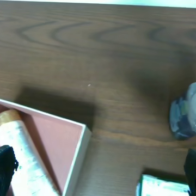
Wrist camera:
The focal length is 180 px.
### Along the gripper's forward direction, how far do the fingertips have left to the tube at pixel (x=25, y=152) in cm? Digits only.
17.3

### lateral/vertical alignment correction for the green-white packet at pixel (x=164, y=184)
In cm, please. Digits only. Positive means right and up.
[11.2, -18.7]

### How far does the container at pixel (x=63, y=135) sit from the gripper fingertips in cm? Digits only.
27.7

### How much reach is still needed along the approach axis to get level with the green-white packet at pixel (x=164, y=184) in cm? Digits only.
13.7

